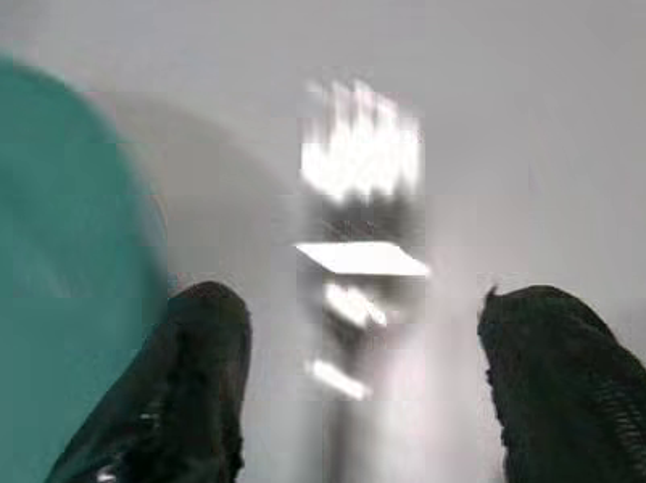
Which one's nearer, pixel (514, 383) or pixel (643, 461)? -> Pixel (643, 461).
Please report how much more distance separates the camera from pixel (343, 195) than from pixel (641, 385). -> Around 3.3 inches.
How far does the camera sit from pixel (445, 208)? -> Around 5.8 inches.
Tell me the distance from the camera to pixel (369, 398). -> Around 5.0 inches.
Pixel (289, 277) closer than 3 inches to the lens? (Y/N) -> N.
